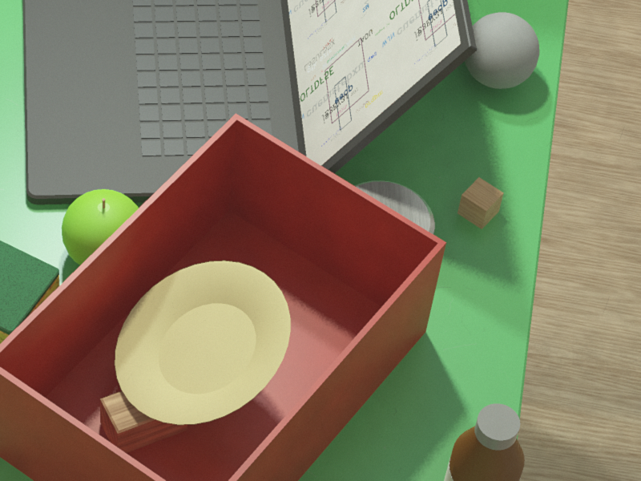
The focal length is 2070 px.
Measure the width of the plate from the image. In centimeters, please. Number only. 14
